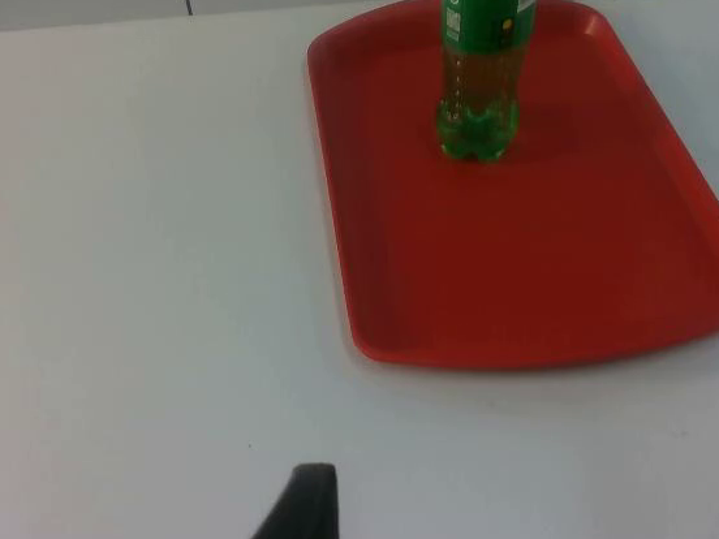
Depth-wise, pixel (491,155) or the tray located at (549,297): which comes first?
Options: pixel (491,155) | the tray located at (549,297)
the tray located at (549,297)
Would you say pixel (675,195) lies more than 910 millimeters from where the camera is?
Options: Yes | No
No
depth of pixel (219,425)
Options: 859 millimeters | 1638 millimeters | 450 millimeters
450 millimeters
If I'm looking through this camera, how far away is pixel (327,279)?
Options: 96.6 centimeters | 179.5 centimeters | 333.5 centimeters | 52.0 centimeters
52.0 centimeters
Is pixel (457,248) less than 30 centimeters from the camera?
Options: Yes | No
No
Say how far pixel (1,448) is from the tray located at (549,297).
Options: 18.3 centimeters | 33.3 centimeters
33.3 centimeters
